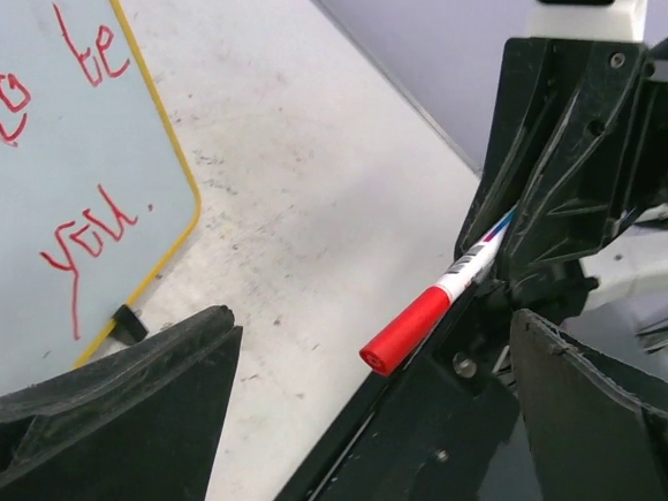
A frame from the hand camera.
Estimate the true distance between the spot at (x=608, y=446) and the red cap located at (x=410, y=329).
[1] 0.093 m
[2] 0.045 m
[1] 0.093 m
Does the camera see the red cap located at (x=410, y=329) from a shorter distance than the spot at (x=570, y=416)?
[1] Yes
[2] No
[2] No
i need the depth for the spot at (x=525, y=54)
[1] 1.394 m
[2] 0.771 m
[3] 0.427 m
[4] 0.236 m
[4] 0.236 m
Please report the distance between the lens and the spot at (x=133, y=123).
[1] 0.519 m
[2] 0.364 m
[2] 0.364 m
